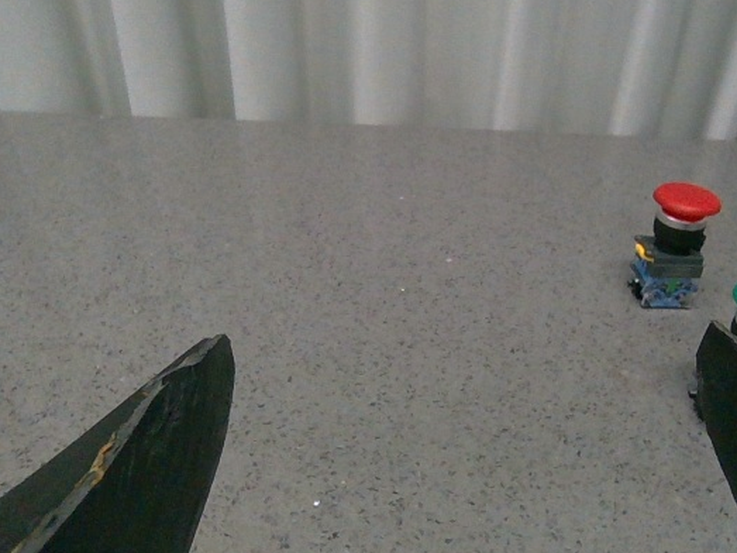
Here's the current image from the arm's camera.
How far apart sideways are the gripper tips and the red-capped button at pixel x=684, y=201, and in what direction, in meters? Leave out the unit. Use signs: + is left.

-0.159

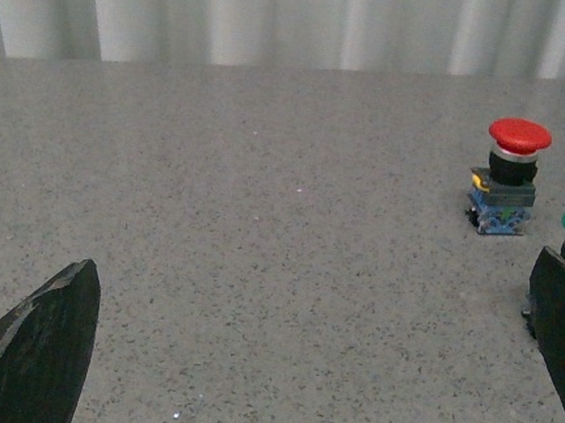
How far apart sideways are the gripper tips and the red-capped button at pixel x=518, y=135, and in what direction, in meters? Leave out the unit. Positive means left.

-0.160

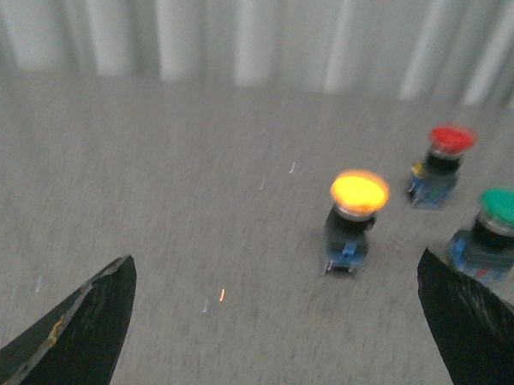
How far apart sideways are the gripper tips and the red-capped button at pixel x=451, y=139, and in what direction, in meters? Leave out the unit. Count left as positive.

-0.186

